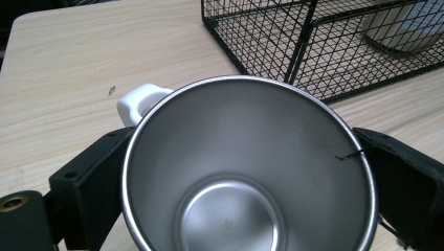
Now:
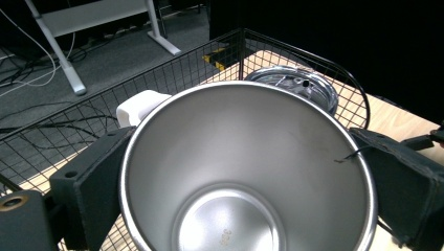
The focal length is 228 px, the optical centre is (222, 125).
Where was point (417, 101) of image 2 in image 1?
out of view
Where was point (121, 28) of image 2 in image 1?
out of view
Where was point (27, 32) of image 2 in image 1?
out of view
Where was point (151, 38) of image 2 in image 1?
out of view
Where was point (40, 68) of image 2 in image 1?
out of view
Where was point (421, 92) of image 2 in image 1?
out of view
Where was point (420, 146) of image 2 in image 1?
out of view
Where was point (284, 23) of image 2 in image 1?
out of view
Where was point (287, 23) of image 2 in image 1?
out of view
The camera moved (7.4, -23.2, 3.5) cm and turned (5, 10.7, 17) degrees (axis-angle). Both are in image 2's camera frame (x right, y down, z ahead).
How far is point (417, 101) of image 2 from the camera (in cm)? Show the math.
Match in image 1: out of view, so can't triangulate
Depth by eye ≈ 63.6 cm
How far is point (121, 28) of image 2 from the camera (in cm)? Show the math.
Match in image 1: out of view, so can't triangulate
Depth by eye ≈ 212.1 cm
